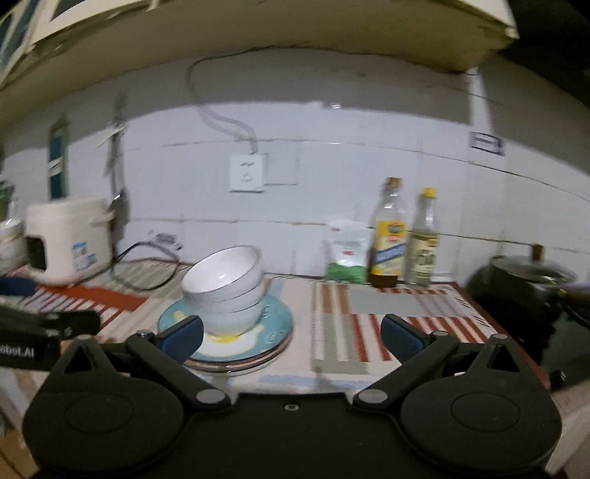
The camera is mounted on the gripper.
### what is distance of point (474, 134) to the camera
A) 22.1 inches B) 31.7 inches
A) 22.1 inches

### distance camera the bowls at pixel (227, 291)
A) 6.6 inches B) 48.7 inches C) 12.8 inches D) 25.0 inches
C) 12.8 inches

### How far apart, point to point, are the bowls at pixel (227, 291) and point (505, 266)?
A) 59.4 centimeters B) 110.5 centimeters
A) 59.4 centimeters

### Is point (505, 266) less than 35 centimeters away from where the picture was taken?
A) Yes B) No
B) No

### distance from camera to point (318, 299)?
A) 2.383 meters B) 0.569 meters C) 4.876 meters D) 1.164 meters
B) 0.569 meters

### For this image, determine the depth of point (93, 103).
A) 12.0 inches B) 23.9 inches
B) 23.9 inches

